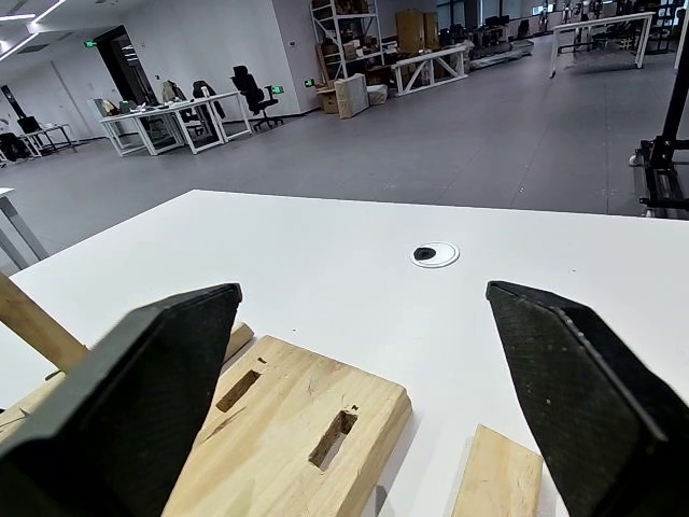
The real-world distance between the spot at (312, 453) and the spot at (292, 461) is approximately twelve millimetres.
The spot at (292, 461) has a depth from the camera of one hundred eighty-nine millimetres.
Behind the spot at (519, 252), at a greater camera distance, sits the spot at (155, 265), by one hundred sixty-nine millimetres.
The spot at (249, 371) and the spot at (519, 252) sit about two hundred ninety-five millimetres from each other.
Of the pair the spot at (418, 492) and the spot at (249, 371), the one farther out is the spot at (249, 371).
A string stretched from the spot at (155, 265) to the spot at (435, 209) would measure four hundred forty-seven millimetres.
The camera depth at the spot at (312, 453) is one hundred ninety-three millimetres.
Relative to the camera, the spot at (435, 209) sits at a depth of four hundred eighty-one millimetres.
